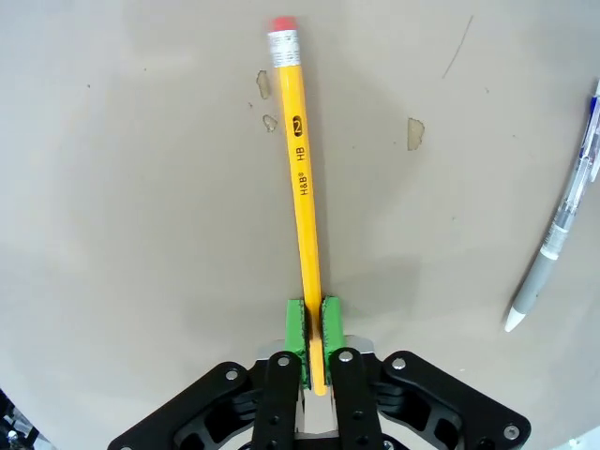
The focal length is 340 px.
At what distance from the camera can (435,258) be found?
14.7 centimetres

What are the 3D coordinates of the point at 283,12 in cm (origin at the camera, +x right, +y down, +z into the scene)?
(-0.5, -7.5, 10.2)

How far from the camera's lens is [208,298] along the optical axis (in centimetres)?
15.7

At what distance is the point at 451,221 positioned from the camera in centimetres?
13.9

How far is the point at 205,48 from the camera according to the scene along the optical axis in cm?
10.7

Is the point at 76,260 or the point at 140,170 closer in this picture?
the point at 140,170

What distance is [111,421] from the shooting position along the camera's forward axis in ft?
0.74

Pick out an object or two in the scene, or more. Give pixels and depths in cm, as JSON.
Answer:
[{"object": "pen", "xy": [562, 220], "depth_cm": 13.1}, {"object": "pencil", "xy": [301, 178], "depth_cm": 12.3}]

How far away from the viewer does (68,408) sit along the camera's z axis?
0.729 feet

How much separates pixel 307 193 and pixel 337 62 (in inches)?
1.97

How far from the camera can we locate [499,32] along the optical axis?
3.99 inches

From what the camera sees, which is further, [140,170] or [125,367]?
[125,367]

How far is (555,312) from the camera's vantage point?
16.7 cm

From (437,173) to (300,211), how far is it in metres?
0.06

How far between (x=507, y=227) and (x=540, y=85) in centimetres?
6.8

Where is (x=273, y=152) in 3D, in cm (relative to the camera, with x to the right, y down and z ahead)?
(-1.0, -2.9, 12.5)

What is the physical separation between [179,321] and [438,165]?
0.472 feet

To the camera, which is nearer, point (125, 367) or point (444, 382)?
point (444, 382)
